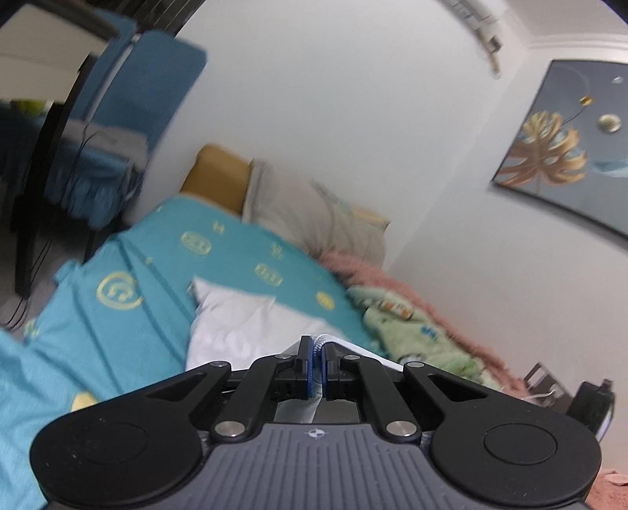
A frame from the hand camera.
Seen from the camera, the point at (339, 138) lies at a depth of 120.4 cm.
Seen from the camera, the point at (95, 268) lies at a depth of 36.9 cm.
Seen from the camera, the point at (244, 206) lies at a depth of 102.9 cm.
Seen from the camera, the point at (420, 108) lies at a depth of 121.3 cm.
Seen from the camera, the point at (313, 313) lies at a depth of 72.0 cm.
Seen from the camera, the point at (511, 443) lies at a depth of 4.6 cm.
